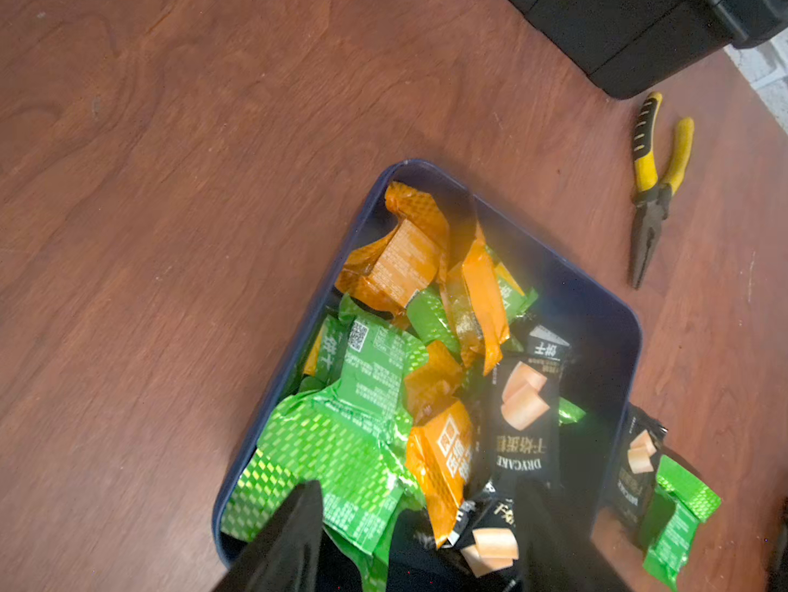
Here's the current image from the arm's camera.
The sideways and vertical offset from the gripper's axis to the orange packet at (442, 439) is 0.010 m to the right and 0.066 m down.
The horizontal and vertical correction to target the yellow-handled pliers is 0.198 m to the right and 0.011 m up.
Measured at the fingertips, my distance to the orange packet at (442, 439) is 0.098 m.
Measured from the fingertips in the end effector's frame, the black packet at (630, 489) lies 0.154 m to the right, 0.163 m down and 0.114 m forward.
